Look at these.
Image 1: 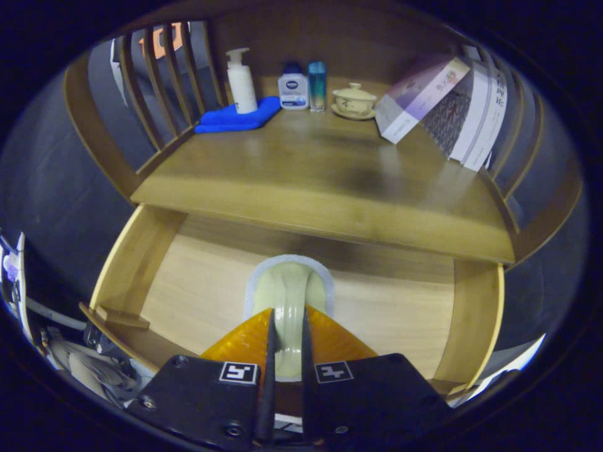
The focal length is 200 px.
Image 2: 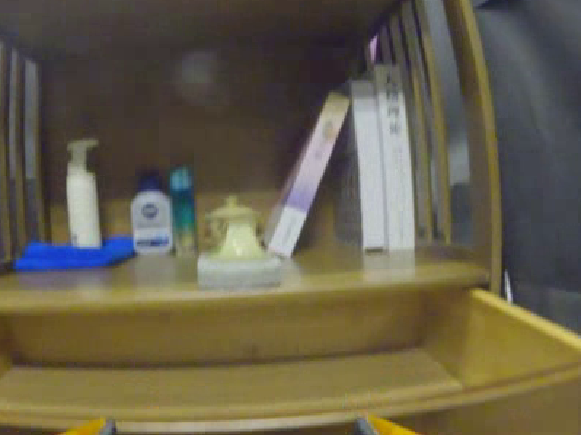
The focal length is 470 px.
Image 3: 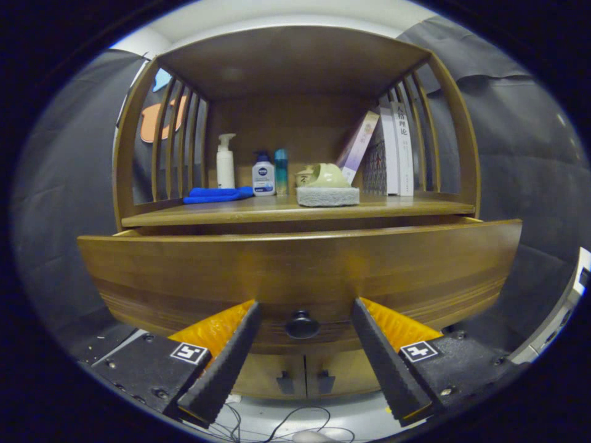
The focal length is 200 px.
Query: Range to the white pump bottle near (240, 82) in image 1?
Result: Approximately 273 millimetres
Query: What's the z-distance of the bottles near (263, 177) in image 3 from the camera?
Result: Approximately 518 millimetres
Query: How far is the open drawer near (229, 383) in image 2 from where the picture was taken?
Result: Approximately 427 millimetres
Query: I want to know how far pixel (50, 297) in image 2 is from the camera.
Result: Approximately 381 millimetres
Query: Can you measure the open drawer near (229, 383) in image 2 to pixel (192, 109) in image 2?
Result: Approximately 490 millimetres
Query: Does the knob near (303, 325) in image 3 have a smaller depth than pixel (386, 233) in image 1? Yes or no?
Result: Yes
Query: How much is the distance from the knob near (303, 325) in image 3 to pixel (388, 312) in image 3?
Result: Approximately 64 millimetres
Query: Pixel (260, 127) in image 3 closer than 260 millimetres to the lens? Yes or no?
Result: No
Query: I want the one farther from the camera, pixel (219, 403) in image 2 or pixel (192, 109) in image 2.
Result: Pixel (192, 109) in image 2
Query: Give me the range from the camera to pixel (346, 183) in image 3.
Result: Approximately 232 millimetres
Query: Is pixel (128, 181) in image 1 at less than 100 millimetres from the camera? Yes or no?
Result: No
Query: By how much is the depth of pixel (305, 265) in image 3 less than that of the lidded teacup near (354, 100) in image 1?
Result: 147 millimetres
